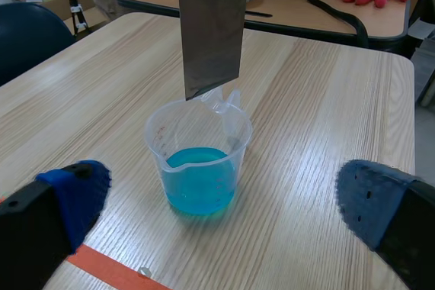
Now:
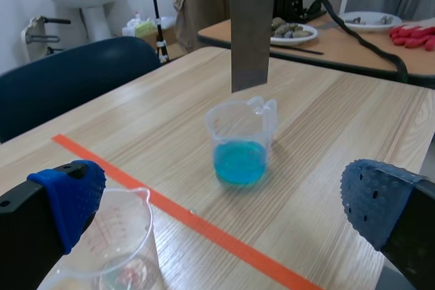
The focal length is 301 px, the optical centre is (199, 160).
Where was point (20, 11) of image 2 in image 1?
out of view
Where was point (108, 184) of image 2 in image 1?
hidden
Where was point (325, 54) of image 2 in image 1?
[274, 16]
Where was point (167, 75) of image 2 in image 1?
[83, 55]
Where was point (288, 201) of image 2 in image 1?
[273, 234]
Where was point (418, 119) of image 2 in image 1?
[393, 93]
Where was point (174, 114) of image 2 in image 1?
[100, 112]
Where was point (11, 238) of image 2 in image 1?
on the gripper
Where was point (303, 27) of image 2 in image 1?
out of view
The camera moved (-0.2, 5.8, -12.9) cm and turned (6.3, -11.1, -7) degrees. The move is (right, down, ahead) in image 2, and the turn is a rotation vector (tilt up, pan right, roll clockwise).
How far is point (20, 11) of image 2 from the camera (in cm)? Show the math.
Match in image 1: out of view, so can't triangulate
Depth by eye ≈ 214.6 cm
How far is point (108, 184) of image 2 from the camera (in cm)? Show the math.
Match in image 1: hidden, so can't triangulate
Depth by eye ≈ 43.7 cm
